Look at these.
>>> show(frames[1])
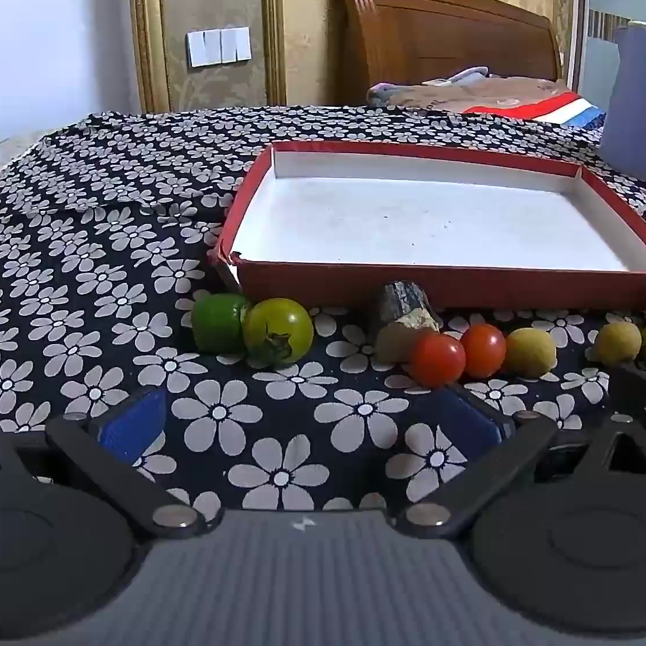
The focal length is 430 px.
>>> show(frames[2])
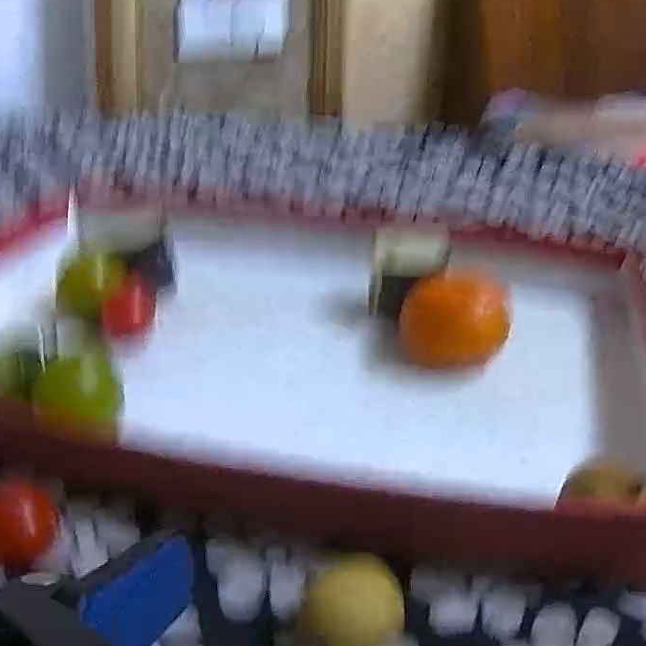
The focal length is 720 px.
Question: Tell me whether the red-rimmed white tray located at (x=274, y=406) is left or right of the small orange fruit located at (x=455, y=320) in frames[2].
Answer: Left

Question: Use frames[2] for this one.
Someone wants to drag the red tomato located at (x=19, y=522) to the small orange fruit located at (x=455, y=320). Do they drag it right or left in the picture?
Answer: Right

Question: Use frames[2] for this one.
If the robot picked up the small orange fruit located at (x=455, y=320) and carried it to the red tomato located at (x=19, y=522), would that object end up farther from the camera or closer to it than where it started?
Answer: Closer

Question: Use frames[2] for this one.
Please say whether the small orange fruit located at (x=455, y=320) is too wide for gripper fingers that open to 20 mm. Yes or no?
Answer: Yes

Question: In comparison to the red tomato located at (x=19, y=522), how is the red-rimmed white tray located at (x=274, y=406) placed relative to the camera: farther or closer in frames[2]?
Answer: Farther

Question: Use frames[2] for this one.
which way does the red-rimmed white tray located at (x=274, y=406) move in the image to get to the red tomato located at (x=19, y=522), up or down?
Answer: Down

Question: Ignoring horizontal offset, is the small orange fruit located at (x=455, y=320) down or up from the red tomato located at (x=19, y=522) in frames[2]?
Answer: Up

